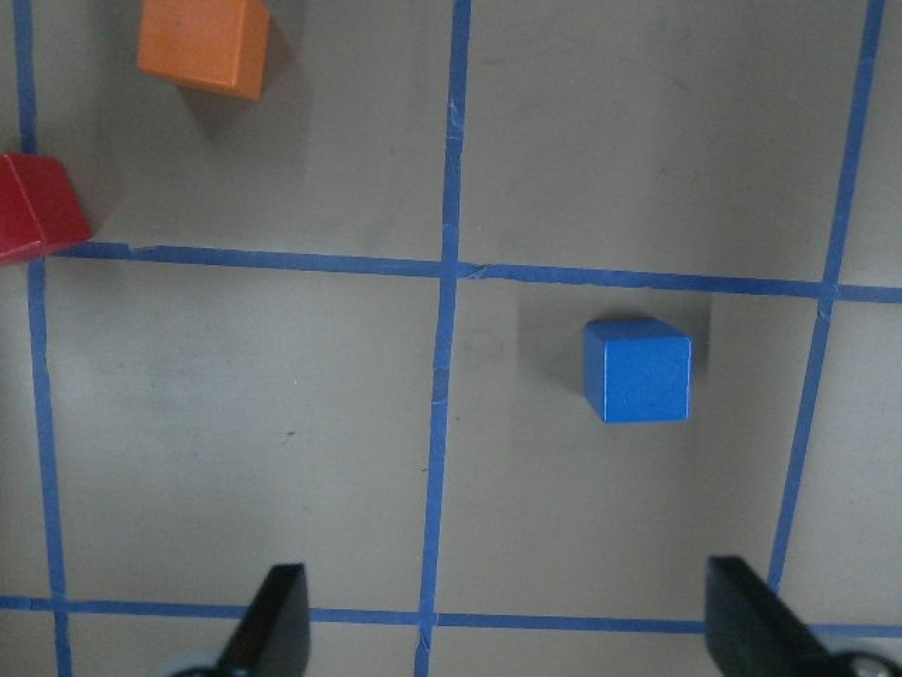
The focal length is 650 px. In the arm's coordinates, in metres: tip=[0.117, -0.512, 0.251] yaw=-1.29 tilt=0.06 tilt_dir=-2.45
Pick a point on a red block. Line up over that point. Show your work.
Red block: at (42, 219)
Spot straight below the gripper: (464, 371)
Gap right in the picture ≈ -0.221 m
Gap up in the picture ≈ 0.095 m
Picture right, in the arm's axes = (cos(yaw), sin(yaw)) = (cos(-1.29), sin(-1.29)) = (0.277, -0.961)
Picture up, in the arm's axes = (-sin(yaw), cos(yaw)) = (0.961, 0.277)
Move = gap right × picture right + gap up × picture up = -0.221 × (0.277, -0.961) + 0.095 × (0.961, 0.277) = (0.030, 0.239) m
Goal = tip + move = (0.117, -0.512) + (0.030, 0.239) = (0.147, -0.273) m
Distance to move = √(0.030² + 0.239²) = 0.241 m
Lined up already (within 0.02 m)? 0.241 ≥ 0.02, so no
